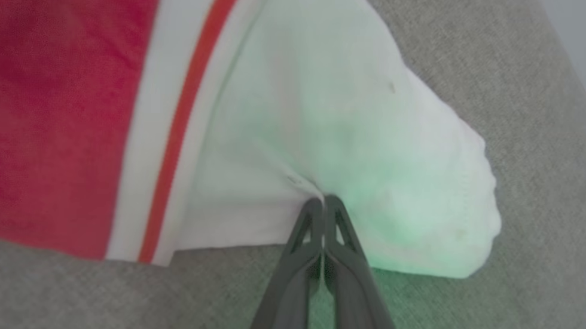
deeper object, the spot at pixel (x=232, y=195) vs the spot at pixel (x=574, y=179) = spot at pixel (x=574, y=179)
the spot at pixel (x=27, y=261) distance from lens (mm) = 80
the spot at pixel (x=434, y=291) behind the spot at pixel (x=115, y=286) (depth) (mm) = 25
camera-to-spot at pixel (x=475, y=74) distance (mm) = 121
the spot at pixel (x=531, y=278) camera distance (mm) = 126
